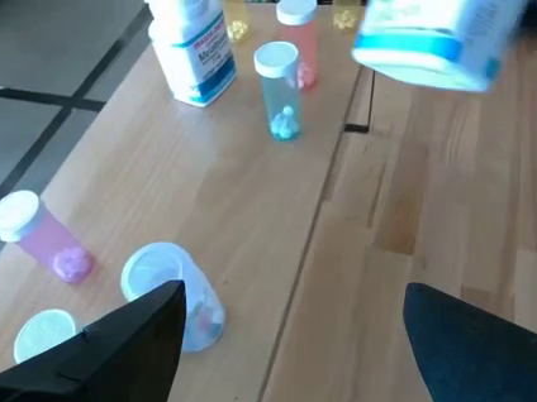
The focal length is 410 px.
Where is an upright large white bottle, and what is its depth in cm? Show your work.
Pixel: (190, 47)
Opposite edges: (157, 57), (229, 41)
Apparent span = √((229 - 157)² + (57 - 41)²) = 74 px
Actual span ≈ 5.3 cm
Depth = focal length · actual span / apparent span = 410 · 5.3 / 74 = 29.4 cm
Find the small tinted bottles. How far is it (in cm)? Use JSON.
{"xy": [279, 86], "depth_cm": 25.1}
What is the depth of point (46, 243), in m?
0.216
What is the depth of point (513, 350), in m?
0.069
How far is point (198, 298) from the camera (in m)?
0.181
